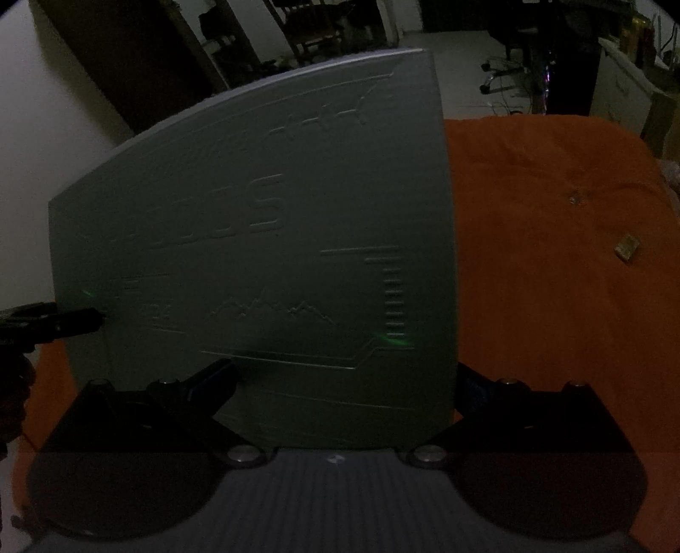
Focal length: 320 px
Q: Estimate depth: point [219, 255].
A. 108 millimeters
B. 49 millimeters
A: A
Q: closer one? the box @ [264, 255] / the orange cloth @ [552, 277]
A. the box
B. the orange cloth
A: A
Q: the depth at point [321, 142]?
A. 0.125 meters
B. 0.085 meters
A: B
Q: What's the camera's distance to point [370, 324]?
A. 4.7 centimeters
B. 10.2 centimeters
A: B
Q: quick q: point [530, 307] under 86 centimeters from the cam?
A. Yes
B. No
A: A
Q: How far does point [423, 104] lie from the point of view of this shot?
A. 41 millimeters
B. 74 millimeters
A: B
